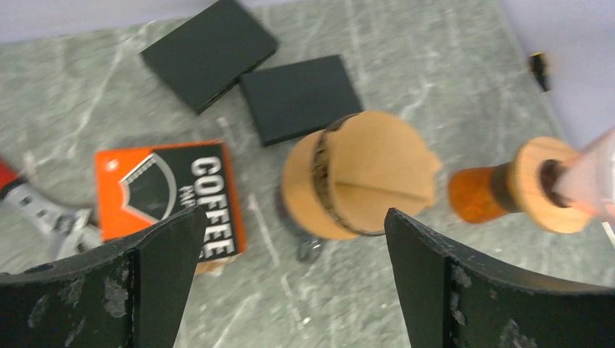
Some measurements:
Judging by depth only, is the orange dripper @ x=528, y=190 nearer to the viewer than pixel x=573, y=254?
Yes.
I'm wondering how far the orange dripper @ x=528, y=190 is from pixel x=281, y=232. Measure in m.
0.302 m.
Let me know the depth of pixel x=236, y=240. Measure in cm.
34.6 cm.
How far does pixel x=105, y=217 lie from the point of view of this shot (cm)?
31.3 cm.
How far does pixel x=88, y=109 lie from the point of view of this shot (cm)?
38.1 cm.
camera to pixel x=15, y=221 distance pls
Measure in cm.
33.6 cm.
